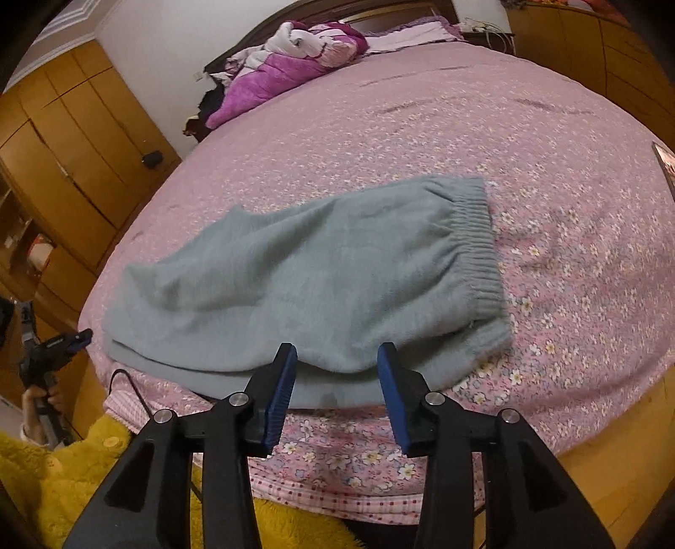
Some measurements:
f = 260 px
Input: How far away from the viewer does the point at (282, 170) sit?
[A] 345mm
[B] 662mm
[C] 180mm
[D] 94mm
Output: A
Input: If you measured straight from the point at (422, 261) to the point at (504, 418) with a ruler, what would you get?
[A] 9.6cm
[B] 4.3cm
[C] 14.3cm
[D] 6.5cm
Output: A
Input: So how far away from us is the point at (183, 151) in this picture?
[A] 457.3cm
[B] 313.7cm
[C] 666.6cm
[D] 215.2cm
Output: D
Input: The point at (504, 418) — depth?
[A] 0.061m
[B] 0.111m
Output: A
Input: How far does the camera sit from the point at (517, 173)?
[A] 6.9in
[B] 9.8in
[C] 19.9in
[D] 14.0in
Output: A
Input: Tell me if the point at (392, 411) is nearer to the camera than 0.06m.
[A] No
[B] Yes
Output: A
